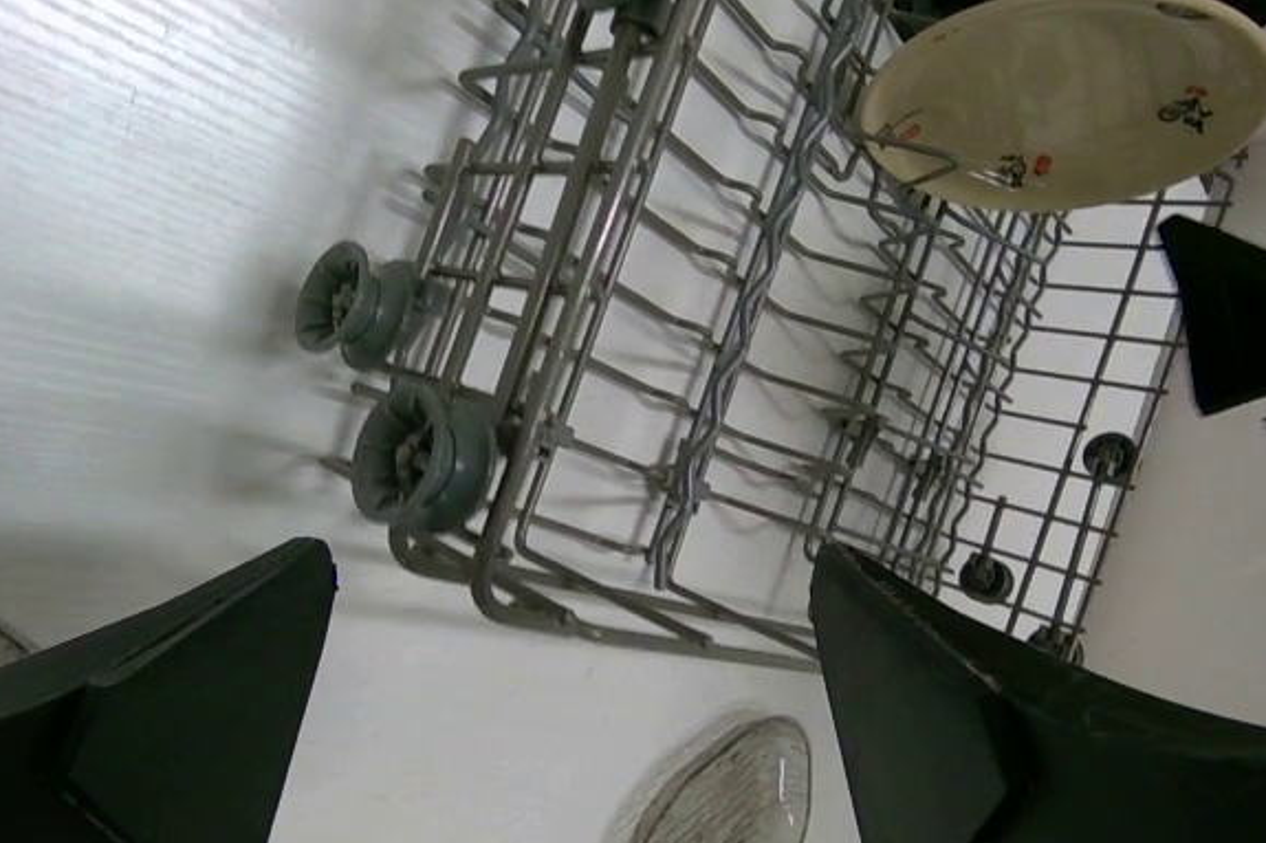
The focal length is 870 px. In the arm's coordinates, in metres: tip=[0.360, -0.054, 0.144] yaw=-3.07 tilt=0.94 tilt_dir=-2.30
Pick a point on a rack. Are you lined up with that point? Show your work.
Rack: pixel (681, 351)
Where the gripper would land if lowered vertically: (445, 509)
Offset right in the picture ~ 0.173 m
Offset up in the picture ~ 0.002 m
Picture right, in the arm's axes = (cos(yaw), sin(yaw)) = (cos(-3.07), sin(-3.07)) = (-0.997, -0.072)
Picture up, in the arm's axes = (-sin(yaw), cos(yaw)) = (0.072, -0.997)
Move = offset right * picture right + offset up * picture up = 0.173 * (-0.997, -0.072) + 0.002 * (0.072, -0.997) = (-0.172, -0.014) m
Goal = tip + move = (0.360, -0.054) + (-0.172, -0.014) = (0.188, -0.068) m
Length of the move = sqrt((-0.172)**2 + (-0.014)**2) = 0.173 m
Lined up (within 0.02 m)? 0.173 >= 0.02, so no
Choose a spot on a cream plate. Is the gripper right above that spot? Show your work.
Cream plate: pixel (1086, 93)
Where the gripper would land if lowered vertically: (445, 509)
Offset right in the picture ~ 0.318 m
Offset up in the picture ~ 0.104 m
Picture right, in the arm's axes = (cos(yaw), sin(yaw)) = (cos(-3.07), sin(-3.07)) = (-0.997, -0.072)
Picture up, in the arm's axes = (-sin(yaw), cos(yaw)) = (0.072, -0.997)
Move = offset right * picture right + offset up * picture up = 0.318 * (-0.997, -0.072) + 0.104 * (0.072, -0.997) = (-0.310, -0.127) m
Goal = tip + move = (0.360, -0.054) + (-0.310, -0.127) = (0.050, -0.181) m
Length of the move = sqrt((-0.310)**2 + (-0.127)**2) = 0.335 m
Lined up (within 0.02 m)? 0.335 >= 0.02, so no
